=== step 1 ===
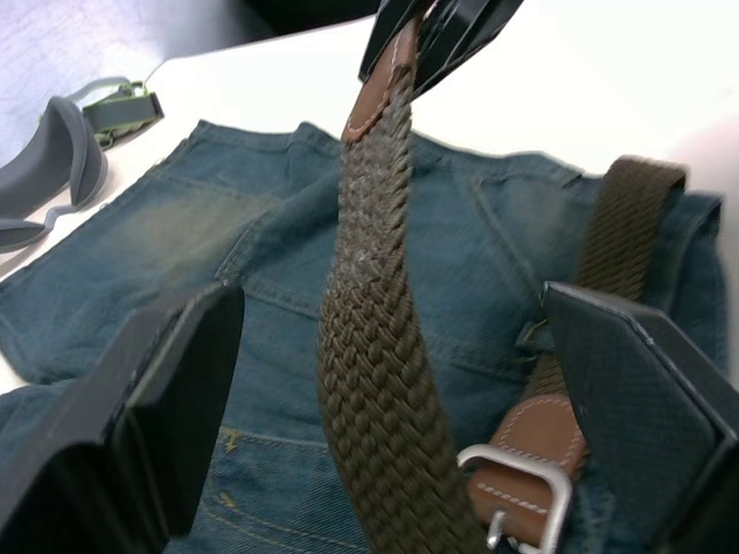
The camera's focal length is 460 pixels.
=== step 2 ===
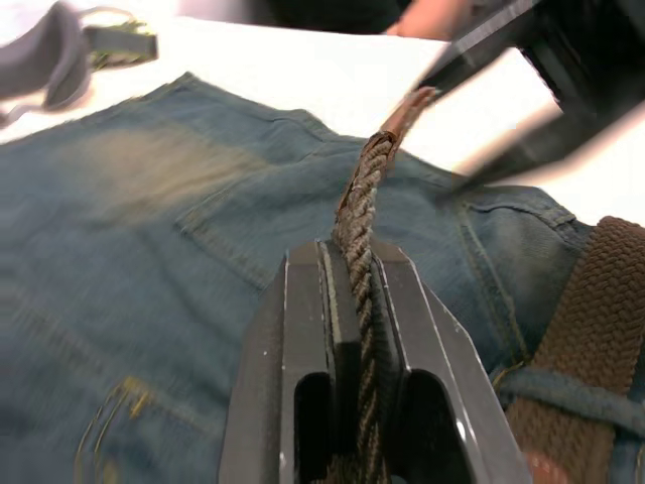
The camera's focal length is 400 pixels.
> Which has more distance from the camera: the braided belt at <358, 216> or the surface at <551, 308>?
surface at <551, 308>
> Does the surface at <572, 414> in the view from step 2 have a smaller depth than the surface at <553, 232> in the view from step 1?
yes
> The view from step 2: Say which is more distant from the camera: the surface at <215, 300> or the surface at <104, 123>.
surface at <104, 123>
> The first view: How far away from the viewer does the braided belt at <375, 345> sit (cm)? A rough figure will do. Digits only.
8
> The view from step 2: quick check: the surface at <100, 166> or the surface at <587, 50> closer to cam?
surface at <587, 50>
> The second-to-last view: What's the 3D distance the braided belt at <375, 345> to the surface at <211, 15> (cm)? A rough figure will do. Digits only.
88
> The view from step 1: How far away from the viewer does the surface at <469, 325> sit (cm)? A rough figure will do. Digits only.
24
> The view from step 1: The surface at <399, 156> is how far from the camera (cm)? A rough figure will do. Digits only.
10
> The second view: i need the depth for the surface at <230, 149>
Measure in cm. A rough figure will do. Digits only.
34
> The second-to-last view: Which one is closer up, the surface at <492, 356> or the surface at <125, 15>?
surface at <492, 356>
